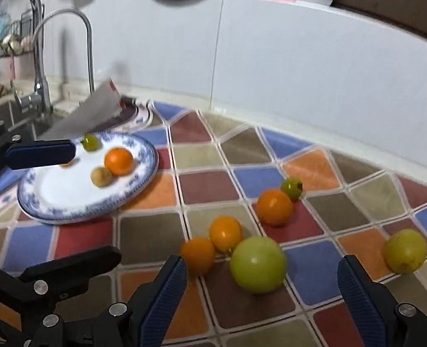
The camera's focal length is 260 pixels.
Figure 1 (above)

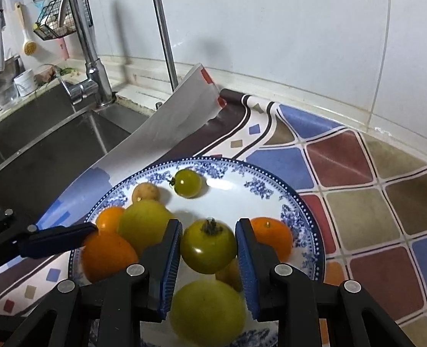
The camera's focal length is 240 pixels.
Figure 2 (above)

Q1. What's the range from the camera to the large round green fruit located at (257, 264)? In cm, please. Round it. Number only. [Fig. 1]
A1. 18

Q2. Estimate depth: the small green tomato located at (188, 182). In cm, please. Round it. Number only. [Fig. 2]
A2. 22

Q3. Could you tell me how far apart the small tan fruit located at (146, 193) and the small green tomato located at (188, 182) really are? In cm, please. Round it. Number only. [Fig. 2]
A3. 4

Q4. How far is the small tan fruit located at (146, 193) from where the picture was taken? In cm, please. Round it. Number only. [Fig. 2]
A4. 21

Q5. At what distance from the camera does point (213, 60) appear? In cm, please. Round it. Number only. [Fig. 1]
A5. 39

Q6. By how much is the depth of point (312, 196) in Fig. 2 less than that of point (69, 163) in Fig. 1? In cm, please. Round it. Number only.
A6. 13

